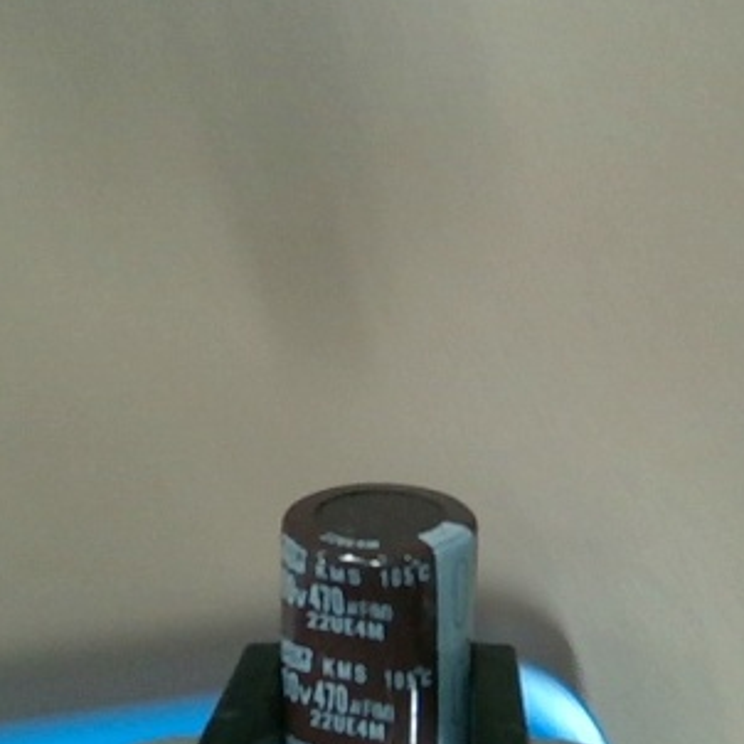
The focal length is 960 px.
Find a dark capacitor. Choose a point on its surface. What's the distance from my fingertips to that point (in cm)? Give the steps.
Where the fingertips would meet: pixel (376, 733), depth ~ 16.4 cm
Dark capacitor: pixel (370, 693), depth ~ 13.6 cm
Forward = object depth - fingertip depth = 13.6 - 16.4 = -2.8 cm
Right of the fingertips ~ 0.1 cm
Down from the fingertips ~ -1.6 cm
Straight-line distance = sqrt(forward**2 + right**2 + down**2) = sqrt((-2.8)**2 + 0.1**2 + (-1.6)**2) = 3.2 cm
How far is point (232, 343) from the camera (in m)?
0.304
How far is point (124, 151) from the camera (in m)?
0.296
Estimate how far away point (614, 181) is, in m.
0.293
